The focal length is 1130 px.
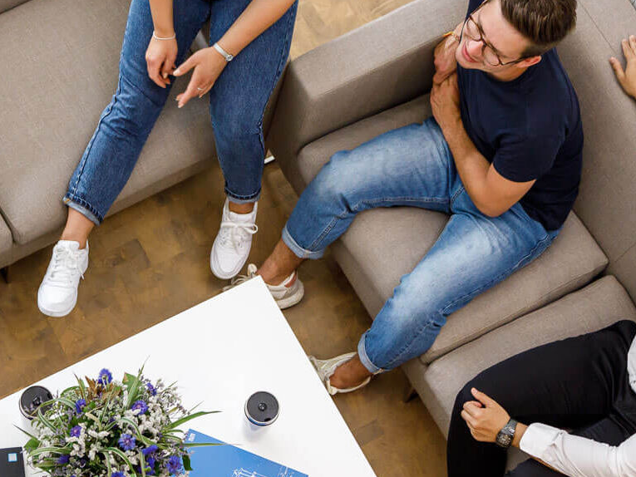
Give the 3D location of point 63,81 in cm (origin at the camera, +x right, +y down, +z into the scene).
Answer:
(-60, -37, 263)

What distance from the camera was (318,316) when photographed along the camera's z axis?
2932mm

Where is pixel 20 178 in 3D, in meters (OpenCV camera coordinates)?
(-0.67, -0.14, 2.52)

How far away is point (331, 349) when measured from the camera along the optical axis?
2.90 metres

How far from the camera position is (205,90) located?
8.35ft

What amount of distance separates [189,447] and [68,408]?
12.3 inches

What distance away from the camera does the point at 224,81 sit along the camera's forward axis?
2543 mm

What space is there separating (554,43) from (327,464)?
95cm

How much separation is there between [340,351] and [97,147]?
84 cm

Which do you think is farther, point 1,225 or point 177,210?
point 177,210

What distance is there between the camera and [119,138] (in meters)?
2.51

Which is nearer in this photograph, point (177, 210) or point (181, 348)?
point (181, 348)

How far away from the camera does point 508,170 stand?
95.8 inches

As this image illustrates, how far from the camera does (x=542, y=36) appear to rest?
2216 mm

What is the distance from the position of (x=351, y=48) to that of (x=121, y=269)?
0.82 metres

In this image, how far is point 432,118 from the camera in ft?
8.91

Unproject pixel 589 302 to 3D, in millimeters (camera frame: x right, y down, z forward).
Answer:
(623, 150, 2688)

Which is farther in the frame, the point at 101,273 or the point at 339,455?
the point at 101,273

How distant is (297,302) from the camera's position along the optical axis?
2.90 m

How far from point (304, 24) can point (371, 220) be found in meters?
0.82

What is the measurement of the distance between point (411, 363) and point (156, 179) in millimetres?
734
